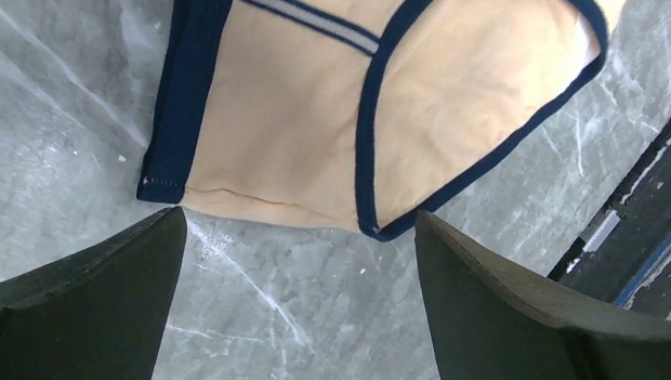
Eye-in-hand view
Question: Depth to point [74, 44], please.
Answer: 156 mm

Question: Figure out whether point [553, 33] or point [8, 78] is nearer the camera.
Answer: Point [8, 78]

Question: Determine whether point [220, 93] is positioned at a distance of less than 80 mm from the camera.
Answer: No

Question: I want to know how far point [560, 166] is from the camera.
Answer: 262 mm

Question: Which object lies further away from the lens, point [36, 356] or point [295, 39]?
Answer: Point [295, 39]

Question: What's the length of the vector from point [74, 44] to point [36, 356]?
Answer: 122 mm

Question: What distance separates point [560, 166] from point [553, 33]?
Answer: 75 mm

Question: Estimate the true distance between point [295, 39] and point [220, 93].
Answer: 37 mm

